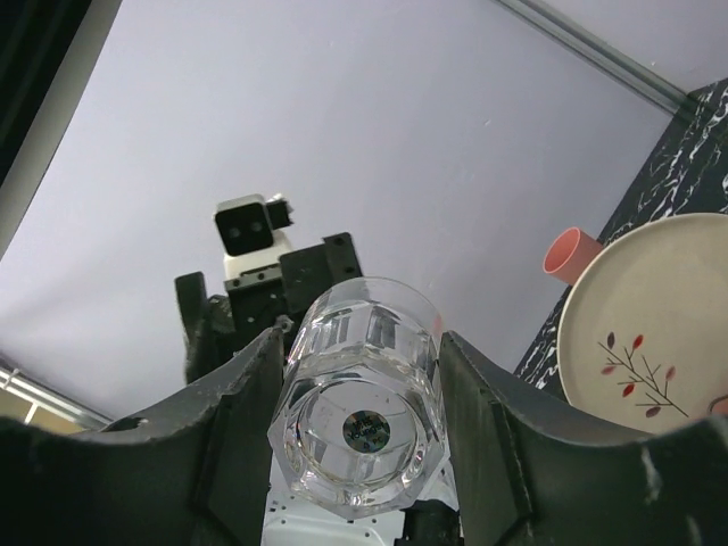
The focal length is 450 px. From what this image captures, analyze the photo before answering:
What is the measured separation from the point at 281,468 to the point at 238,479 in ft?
0.123

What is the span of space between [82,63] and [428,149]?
1940mm

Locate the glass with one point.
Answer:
(362,398)

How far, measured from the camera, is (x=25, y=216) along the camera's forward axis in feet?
2.626

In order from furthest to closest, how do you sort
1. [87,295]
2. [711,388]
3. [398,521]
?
1. [87,295]
2. [398,521]
3. [711,388]

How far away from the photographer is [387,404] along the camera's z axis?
0.403 ft

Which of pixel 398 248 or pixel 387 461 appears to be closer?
pixel 387 461

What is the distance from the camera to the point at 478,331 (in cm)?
83.4

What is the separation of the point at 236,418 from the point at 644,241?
357mm

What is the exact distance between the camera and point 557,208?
31.73 inches

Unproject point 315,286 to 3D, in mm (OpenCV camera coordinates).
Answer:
(-40, 6, 342)

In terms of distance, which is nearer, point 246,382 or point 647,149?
point 246,382

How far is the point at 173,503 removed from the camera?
59 mm

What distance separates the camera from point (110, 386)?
847mm

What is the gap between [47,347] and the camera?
2.738ft

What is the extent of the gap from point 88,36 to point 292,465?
8.050ft

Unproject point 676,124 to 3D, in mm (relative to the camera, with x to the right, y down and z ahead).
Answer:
(520, -259, 744)

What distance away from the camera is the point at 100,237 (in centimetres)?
80.8
